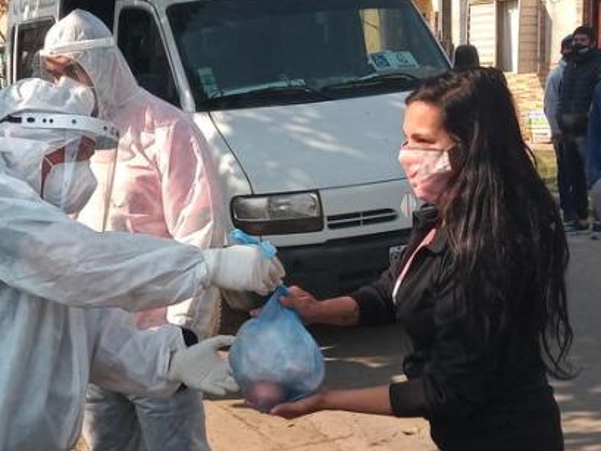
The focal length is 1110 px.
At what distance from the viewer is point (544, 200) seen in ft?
8.43

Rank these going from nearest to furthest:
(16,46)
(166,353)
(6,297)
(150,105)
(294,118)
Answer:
(6,297) → (166,353) → (150,105) → (294,118) → (16,46)

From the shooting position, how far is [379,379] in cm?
673

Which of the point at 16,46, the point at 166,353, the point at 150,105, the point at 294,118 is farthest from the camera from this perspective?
the point at 16,46

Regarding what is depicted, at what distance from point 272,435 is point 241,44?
10.2 ft

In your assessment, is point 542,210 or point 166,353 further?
point 166,353

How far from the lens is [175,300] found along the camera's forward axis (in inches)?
106

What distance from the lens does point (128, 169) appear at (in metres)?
4.08

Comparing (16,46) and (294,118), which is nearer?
(294,118)

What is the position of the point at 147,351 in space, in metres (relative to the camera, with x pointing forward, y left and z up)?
(3.02, 0.42, -0.35)

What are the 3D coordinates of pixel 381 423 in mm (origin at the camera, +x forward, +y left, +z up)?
(6073, -440, -1085)

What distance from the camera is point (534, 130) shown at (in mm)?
18932

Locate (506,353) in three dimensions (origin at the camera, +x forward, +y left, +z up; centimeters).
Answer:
(250, -45, -29)

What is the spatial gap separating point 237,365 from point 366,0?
5.92 metres

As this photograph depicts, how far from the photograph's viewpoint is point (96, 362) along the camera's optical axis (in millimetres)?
2999

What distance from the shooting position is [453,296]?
2.50m

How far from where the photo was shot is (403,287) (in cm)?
276

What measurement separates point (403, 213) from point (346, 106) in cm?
90

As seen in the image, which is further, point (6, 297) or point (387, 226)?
point (387, 226)

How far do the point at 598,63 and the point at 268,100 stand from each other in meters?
4.95

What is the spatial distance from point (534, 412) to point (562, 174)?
31.2 ft

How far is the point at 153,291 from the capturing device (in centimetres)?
262

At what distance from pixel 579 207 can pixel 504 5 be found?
11959 millimetres
